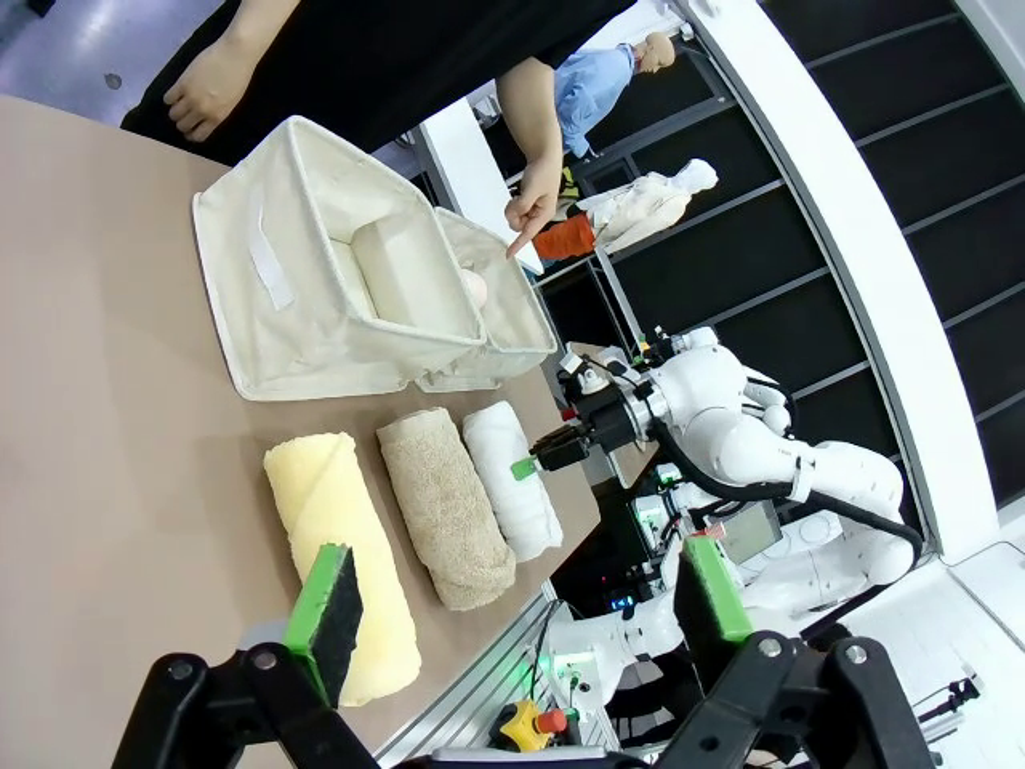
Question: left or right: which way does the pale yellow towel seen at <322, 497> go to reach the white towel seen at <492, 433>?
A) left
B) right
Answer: B) right

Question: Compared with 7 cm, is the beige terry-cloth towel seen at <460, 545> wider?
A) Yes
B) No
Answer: A) Yes

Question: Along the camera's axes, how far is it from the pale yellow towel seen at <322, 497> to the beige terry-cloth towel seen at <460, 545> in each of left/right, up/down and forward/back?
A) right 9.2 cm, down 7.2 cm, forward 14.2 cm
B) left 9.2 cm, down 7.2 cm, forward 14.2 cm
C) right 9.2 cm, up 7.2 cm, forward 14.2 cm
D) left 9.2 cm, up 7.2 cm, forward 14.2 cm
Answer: A) right 9.2 cm, down 7.2 cm, forward 14.2 cm

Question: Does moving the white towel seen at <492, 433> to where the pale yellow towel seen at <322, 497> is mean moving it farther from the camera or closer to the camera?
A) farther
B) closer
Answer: B) closer

